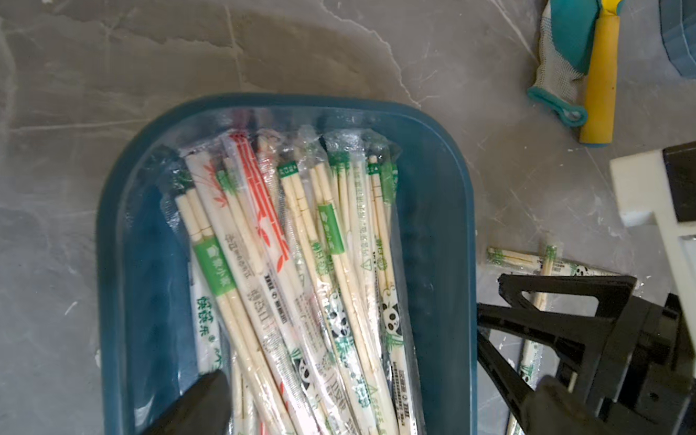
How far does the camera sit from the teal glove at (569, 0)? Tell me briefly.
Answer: Around 27 cm.
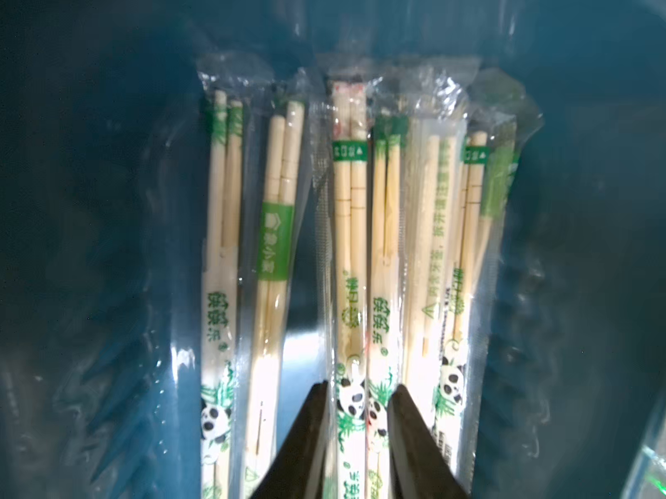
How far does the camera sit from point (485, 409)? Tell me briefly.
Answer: Around 13 cm.
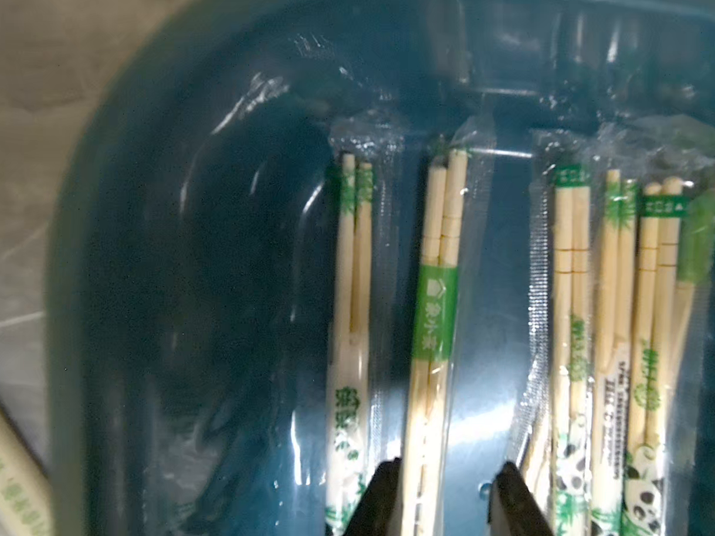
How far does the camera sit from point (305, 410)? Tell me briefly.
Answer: Around 12 cm.
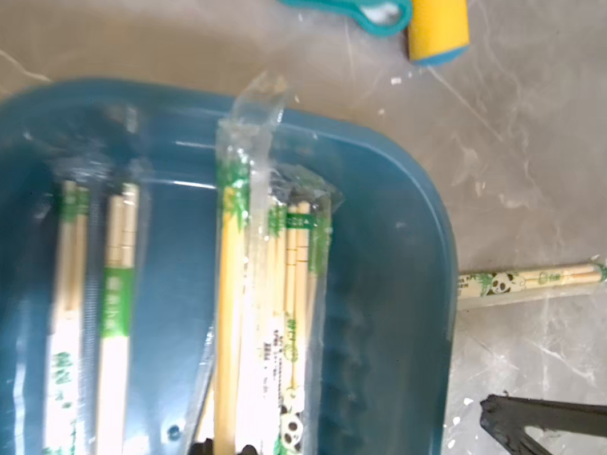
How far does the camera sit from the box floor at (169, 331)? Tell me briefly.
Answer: Around 16 cm.
